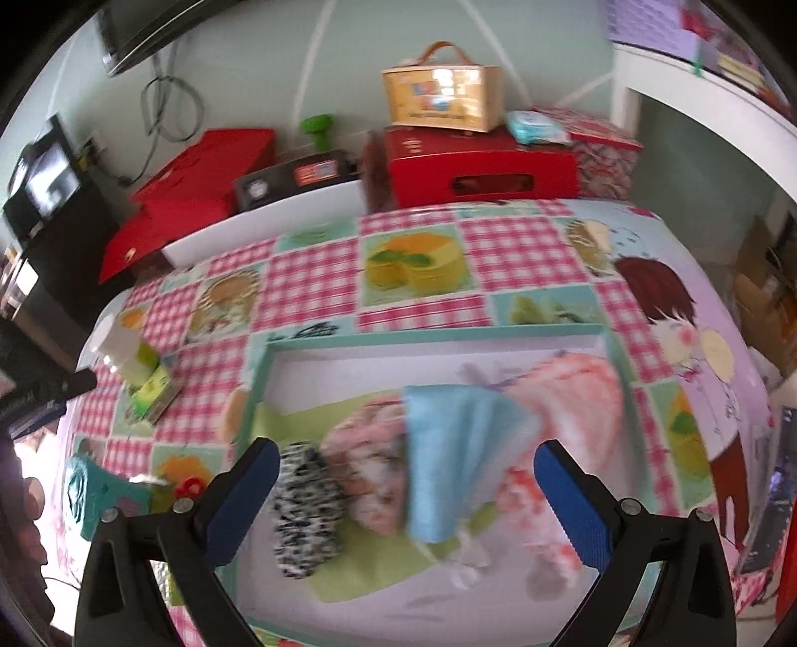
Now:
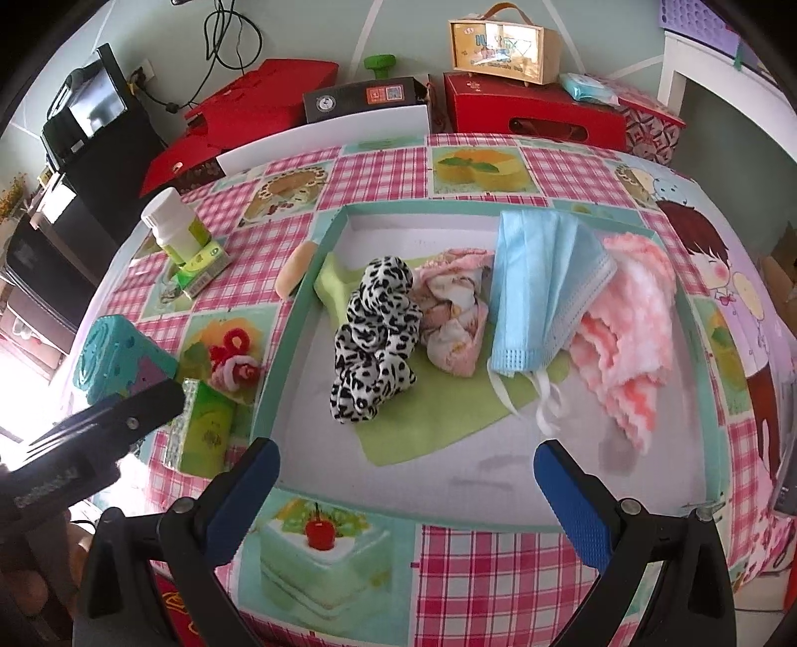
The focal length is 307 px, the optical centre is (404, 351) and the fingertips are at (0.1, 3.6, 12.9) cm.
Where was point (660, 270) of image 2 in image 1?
[601, 392]
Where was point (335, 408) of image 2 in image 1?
[283, 564]
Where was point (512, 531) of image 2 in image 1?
out of view
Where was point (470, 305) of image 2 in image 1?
[386, 477]
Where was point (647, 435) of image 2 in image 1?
[572, 574]
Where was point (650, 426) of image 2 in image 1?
[575, 565]
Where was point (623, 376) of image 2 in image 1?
[549, 520]
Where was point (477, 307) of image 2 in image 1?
[395, 475]
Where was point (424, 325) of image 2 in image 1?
[347, 493]
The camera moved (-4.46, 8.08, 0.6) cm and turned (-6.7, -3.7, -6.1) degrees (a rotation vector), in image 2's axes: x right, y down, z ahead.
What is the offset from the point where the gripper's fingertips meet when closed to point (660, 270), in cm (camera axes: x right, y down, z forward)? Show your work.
In image 1: (601, 392)
Lens distortion: too large to triangulate
Estimated depth ≈ 15.5 cm
Right of the camera ≈ 18.2 cm
Down from the camera ≈ -5.7 cm
Offset = (right, down, depth) - fingertips = (18.2, -5.7, 15.5) - (0.1, 3.6, 12.9) = (18.1, -9.3, 2.6) cm
Between the fingers? no
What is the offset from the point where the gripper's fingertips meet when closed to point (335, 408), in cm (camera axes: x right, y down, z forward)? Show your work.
In image 1: (283, 564)
Lens distortion: too large to triangulate
Estimated depth ≈ 16.8 cm
Right of the camera = (x - centre x) · depth / focal length = (335 - 404) · 16.8 / 307 = -3.8 cm
Down from the camera = (y - centre y) · depth / focal length = (408 - 351) · 16.8 / 307 = 3.1 cm
Offset = (right, down, depth) - fingertips = (-3.8, 3.1, 16.8) - (0.1, 3.6, 12.9) = (-3.9, -0.5, 3.9) cm
Between the fingers? no
